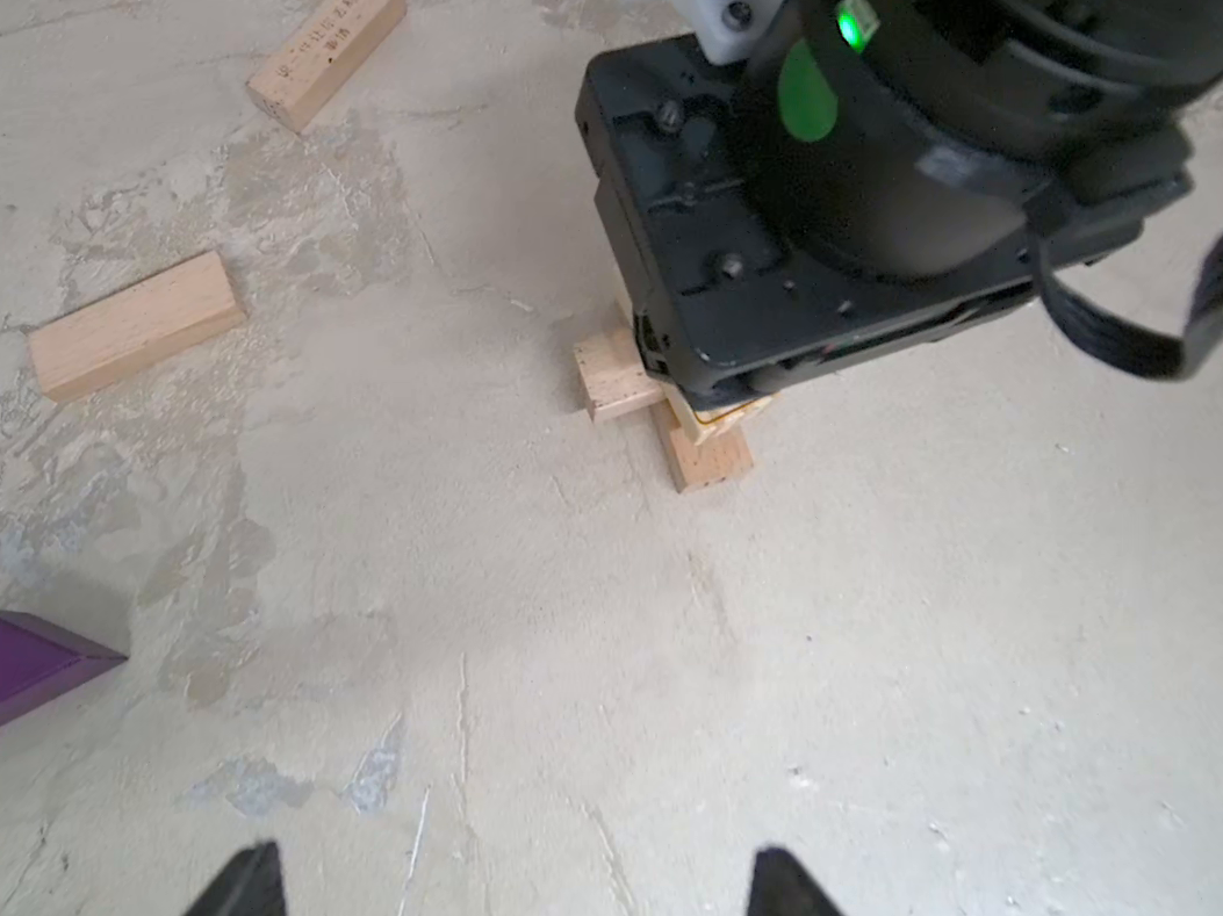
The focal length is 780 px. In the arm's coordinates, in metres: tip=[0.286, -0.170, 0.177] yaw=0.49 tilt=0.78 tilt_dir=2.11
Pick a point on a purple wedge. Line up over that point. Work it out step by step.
Purple wedge: pixel (0, 679)
Where the gripper would land: (533, 709)
Offset right in the picture: about -0.160 m
Offset up in the picture: about 0.010 m
Picture right, in the arm's axes = (cos(yaw), sin(yaw)) = (cos(0.49), sin(0.49)) = (0.882, 0.471)
Picture up, in the arm's axes = (-sin(yaw), cos(yaw)) = (-0.471, 0.882)
Move = offset right * picture right + offset up * picture up = -0.160 * (0.882, 0.471) + 0.010 * (-0.471, 0.882) = (-0.146, -0.067) m
Target = tip + move = (0.286, -0.170) + (-0.146, -0.067) = (0.140, -0.237) m
Distance to move = sqrt((-0.146)^2 + (-0.067)^2) = 0.161 m
Lined up before moving (within 0.02 m)? 0.161 >= 0.02, so no
